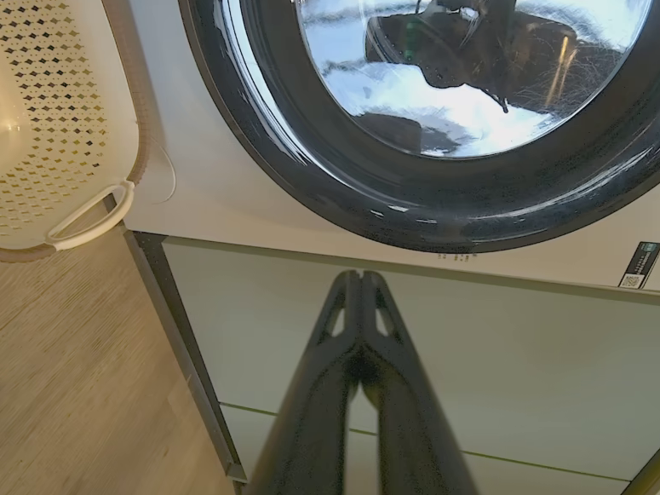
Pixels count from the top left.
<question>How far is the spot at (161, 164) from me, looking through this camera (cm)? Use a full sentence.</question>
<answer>The camera is separated from the spot at (161, 164) by 54.1 cm.</answer>
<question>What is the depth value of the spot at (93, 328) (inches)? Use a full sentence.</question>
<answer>The spot at (93, 328) sits 25.4 in from the camera.</answer>
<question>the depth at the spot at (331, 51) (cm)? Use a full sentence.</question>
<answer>From the viewpoint of this photo, the spot at (331, 51) is 40.6 cm away.</answer>
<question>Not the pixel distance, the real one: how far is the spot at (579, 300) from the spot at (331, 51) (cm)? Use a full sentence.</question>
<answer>The segment joining the spot at (579, 300) and the spot at (331, 51) has a length of 39.8 cm.</answer>
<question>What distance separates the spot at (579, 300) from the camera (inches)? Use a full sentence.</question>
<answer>From where the picture was taken, the spot at (579, 300) is about 18.8 in away.</answer>
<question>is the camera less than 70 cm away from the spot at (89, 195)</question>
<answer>yes</answer>
